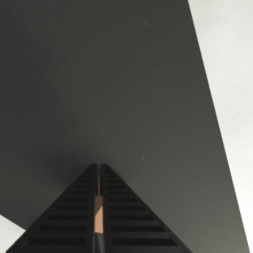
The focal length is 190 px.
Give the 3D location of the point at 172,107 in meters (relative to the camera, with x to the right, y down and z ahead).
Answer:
(0.035, -0.015, 0.158)

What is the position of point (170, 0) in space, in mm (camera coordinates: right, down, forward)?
(25, -74, 118)

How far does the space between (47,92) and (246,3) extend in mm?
138

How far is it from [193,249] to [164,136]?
0.223m

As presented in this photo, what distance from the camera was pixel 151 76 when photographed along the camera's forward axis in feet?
0.455

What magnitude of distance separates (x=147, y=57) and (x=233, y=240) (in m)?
0.318

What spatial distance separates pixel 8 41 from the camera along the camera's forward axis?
0.100 m

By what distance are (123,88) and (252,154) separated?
0.534 ft

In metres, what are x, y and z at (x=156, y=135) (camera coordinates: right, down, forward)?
(0.024, 0.007, 0.167)

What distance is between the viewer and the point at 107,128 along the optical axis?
149mm

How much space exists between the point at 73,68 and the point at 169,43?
64mm

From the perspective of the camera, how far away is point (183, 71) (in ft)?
0.474

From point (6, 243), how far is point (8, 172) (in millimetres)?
97

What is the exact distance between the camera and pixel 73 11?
0.341 feet

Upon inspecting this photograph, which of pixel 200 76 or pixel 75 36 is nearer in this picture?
pixel 75 36

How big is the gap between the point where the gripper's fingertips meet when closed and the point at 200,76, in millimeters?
99

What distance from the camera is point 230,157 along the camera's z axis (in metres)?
0.211

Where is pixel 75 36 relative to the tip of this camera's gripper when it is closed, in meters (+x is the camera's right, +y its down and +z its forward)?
(-0.012, -0.080, -0.017)

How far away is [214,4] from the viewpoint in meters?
0.128

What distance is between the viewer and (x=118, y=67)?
128 mm

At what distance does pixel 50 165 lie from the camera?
15.1cm
